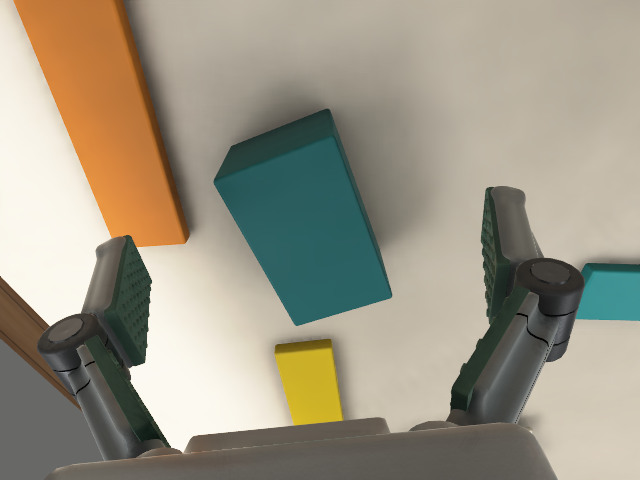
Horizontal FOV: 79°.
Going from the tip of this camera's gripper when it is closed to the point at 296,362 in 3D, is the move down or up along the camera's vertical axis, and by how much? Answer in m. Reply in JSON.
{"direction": "down", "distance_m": 0.097}

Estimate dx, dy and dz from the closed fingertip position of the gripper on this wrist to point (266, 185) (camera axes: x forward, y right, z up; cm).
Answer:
(2.1, -2.0, 2.4)

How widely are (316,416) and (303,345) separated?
84 millimetres

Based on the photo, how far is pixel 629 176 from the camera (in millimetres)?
236

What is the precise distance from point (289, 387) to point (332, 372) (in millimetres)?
39

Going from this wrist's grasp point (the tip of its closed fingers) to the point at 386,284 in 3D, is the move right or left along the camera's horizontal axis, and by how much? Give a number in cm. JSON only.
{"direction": "right", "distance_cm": 4.1}

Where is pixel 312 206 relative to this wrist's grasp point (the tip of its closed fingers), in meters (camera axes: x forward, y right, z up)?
(0.027, 0.001, 0.015)

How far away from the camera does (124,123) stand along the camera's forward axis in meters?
0.200

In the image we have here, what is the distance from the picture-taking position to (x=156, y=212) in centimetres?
22.8

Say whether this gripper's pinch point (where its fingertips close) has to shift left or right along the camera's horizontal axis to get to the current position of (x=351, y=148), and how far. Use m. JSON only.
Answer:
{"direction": "right", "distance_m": 0.023}

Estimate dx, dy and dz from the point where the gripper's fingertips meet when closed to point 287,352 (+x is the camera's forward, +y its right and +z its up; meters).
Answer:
(0.138, -0.020, -0.087)

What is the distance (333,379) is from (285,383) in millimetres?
39

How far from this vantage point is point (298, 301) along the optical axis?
21.7cm

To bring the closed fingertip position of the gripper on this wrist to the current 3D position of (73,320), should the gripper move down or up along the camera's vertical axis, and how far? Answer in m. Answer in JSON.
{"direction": "down", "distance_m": 0.025}

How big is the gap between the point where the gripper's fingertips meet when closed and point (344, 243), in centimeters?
4.3

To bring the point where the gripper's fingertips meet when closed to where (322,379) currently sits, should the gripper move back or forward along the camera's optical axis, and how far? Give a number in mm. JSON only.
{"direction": "forward", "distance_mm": 154}

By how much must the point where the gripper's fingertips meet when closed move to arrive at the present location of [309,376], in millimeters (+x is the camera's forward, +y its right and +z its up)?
(152, -4, -111)

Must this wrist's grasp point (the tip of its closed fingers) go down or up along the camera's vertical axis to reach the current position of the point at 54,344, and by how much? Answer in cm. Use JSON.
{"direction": "down", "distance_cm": 3.0}

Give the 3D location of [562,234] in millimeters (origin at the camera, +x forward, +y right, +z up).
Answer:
(257, 161, 4)

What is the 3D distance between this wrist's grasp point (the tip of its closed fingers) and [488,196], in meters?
0.070
